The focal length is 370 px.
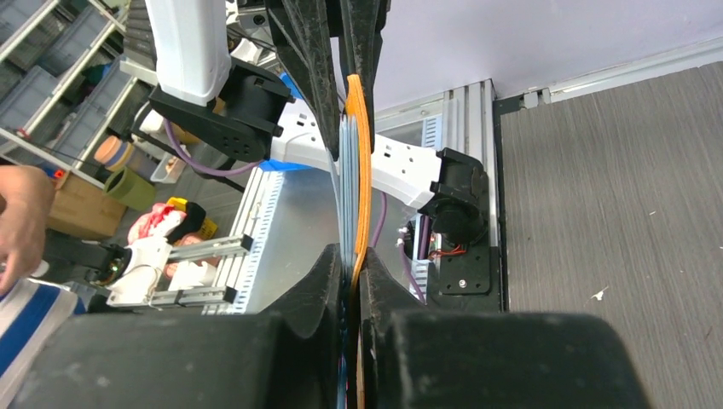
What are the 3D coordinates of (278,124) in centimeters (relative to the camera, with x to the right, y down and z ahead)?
(-8.6, -9.2, 40.4)

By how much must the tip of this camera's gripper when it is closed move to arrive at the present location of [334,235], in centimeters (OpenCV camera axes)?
(-3.8, 3.1, 53.1)

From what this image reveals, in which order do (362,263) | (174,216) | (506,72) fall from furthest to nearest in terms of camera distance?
(174,216) > (506,72) > (362,263)

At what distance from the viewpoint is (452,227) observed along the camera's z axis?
1.511 ft

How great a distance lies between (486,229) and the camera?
1.687 feet

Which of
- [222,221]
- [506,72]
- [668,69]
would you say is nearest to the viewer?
[668,69]

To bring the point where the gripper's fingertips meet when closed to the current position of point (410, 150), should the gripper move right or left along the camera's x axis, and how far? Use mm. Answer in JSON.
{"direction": "right", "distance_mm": 67}

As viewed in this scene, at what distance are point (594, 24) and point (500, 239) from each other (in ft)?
1.21

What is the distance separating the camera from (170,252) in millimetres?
895

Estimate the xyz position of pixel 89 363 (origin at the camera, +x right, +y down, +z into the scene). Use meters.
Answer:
(-0.023, 0.013, 0.031)

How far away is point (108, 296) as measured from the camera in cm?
87.4

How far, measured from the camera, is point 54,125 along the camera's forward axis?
9.951 ft

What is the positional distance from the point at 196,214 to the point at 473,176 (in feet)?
6.91

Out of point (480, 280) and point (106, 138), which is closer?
point (480, 280)

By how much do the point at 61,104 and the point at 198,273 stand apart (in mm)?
3299

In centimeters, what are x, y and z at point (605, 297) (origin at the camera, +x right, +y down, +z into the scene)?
(28.4, 10.1, 41.6)

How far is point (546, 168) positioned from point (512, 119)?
11.8 cm

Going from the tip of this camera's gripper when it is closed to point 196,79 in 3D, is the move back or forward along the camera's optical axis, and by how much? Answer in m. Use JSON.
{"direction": "forward", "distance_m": 0.192}

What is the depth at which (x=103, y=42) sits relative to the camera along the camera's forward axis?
3.34 m

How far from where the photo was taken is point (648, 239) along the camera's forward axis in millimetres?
424

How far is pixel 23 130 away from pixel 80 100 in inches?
21.83

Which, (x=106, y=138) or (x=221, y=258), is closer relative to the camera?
(x=221, y=258)

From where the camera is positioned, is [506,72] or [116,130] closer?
[506,72]

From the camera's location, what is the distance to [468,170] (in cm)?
44.2

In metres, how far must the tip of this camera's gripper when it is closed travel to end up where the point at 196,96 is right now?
0.29

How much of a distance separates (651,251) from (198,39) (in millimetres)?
518

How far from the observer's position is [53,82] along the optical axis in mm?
3043
